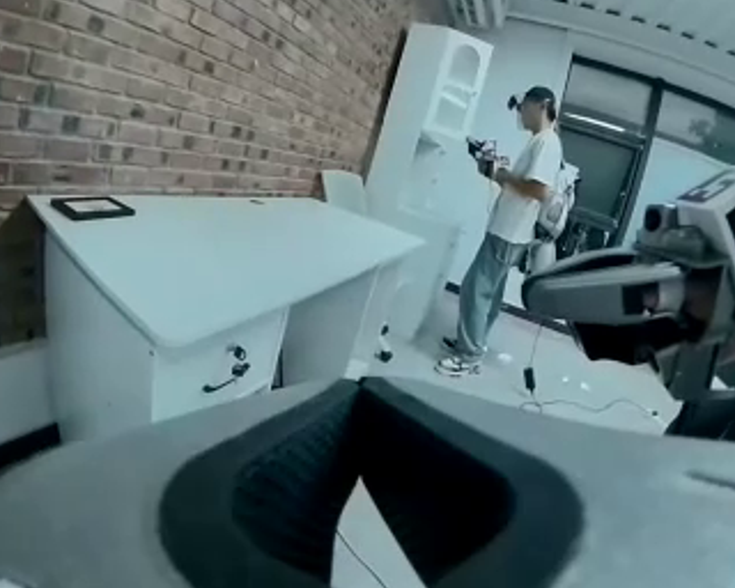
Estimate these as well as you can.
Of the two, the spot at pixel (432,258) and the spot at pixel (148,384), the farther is the spot at pixel (432,258).
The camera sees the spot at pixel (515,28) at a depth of 2.61 m.
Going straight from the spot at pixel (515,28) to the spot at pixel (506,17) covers 0.15 m.
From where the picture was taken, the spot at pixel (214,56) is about 0.82 m away.
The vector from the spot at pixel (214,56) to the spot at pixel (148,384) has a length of 0.91 m.
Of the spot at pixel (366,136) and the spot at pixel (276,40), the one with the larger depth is the spot at pixel (366,136).
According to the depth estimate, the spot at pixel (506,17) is 2.58 m from the camera.
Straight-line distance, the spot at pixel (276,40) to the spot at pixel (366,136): 1.06 m.
